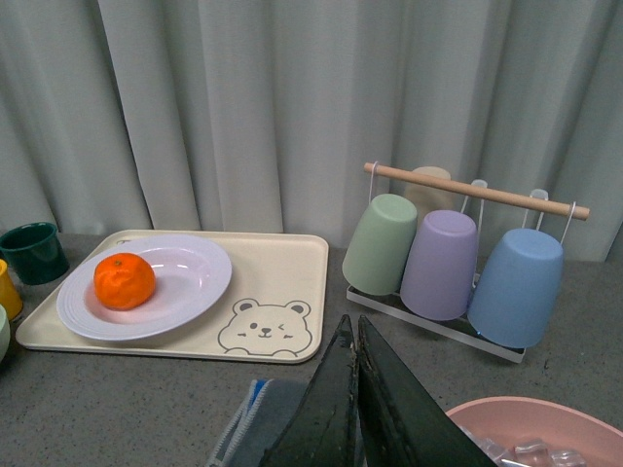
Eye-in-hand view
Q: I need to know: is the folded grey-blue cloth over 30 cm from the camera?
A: Yes.
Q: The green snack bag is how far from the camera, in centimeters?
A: I can't see the green snack bag here.
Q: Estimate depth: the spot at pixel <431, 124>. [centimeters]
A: Looks like 56 cm.
